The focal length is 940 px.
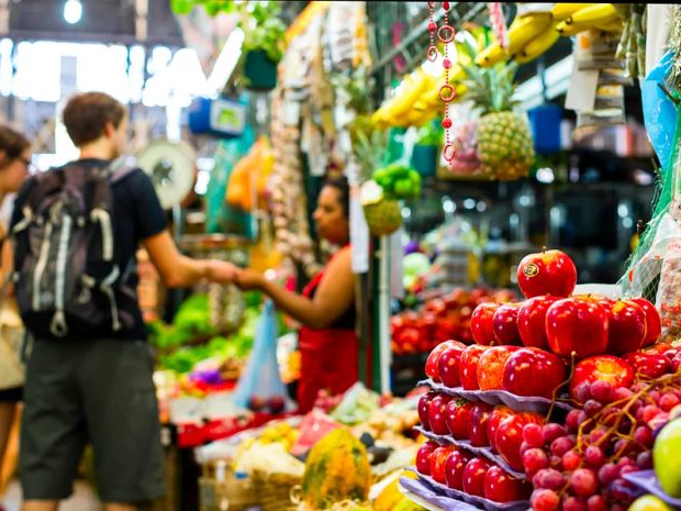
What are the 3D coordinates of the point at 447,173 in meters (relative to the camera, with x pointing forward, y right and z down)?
(5.24, 0.60, -0.46)

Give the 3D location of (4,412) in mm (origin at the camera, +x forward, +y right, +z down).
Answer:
(3940, -1409, 659)

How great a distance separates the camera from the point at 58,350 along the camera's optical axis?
131 inches

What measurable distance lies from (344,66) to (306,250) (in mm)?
1530

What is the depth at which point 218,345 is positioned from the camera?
7.88m

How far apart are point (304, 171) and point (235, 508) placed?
2841 millimetres

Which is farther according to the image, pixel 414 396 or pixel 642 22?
pixel 414 396

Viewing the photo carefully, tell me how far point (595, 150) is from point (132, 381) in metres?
5.55

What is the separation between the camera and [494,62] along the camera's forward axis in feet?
10.6

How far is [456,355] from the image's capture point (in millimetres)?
1816

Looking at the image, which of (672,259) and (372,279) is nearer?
(672,259)

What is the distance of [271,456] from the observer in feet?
10.9

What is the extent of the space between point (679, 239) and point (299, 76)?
3570mm

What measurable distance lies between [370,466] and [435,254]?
5146 millimetres

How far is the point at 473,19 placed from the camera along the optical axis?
344 centimetres

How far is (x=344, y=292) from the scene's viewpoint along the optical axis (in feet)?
14.6

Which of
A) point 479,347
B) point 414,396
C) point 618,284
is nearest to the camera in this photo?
point 479,347

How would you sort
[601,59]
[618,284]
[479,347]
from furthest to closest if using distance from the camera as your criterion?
[601,59] > [618,284] > [479,347]

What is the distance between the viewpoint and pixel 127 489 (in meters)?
3.31

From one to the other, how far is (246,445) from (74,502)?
266cm

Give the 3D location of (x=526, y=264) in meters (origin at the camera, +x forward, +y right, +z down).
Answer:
(1.81, 0.36, 0.02)

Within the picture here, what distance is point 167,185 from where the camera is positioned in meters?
6.40

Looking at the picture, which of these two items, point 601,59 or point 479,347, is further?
point 601,59
